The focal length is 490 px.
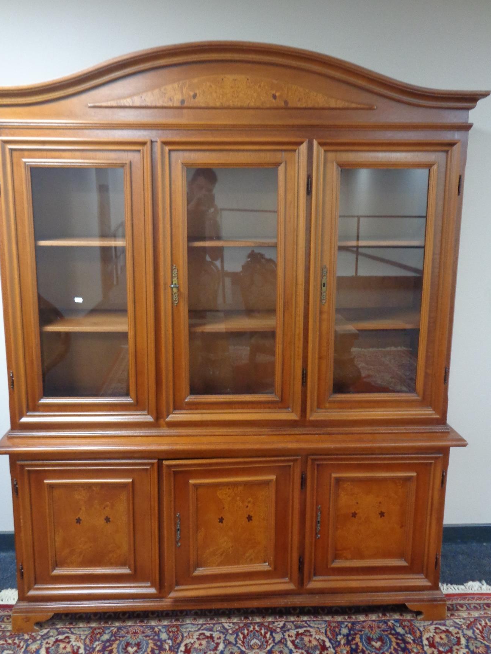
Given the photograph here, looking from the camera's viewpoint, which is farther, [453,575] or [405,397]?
[453,575]

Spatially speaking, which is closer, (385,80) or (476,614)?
(385,80)

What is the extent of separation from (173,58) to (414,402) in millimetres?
1320

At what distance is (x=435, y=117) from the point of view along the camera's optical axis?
149 centimetres

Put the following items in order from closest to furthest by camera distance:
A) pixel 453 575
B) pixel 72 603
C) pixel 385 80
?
pixel 385 80, pixel 72 603, pixel 453 575

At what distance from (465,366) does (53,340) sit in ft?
5.29

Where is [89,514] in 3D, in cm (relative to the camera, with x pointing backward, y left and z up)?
(-166, 52, -62)

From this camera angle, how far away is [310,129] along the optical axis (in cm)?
148

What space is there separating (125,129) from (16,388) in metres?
0.88

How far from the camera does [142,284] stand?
1.54 metres

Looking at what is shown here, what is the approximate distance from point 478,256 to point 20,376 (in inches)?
69.1

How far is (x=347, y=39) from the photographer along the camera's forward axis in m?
1.80

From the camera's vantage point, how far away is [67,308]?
63.9 inches

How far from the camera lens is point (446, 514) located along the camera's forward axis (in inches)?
86.6

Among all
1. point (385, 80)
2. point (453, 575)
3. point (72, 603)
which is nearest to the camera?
point (385, 80)

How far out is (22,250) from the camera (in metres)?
1.50

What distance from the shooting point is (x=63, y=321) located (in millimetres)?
1616

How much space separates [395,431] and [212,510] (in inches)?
26.1

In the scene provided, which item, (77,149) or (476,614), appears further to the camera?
(476,614)

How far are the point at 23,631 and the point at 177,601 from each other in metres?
0.53

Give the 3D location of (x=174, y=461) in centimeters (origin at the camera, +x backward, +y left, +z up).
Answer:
(-161, 23, -43)

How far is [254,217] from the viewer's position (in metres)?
1.56

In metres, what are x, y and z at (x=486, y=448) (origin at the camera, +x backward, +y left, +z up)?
(-2.15, -1.03, -0.52)
